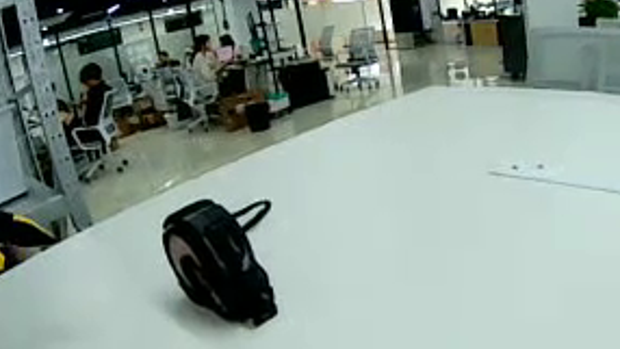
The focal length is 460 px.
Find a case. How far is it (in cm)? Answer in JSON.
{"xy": [217, 259], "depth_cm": 32.9}
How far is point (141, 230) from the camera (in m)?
0.574
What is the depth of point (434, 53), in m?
5.417
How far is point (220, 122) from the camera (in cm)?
494.7
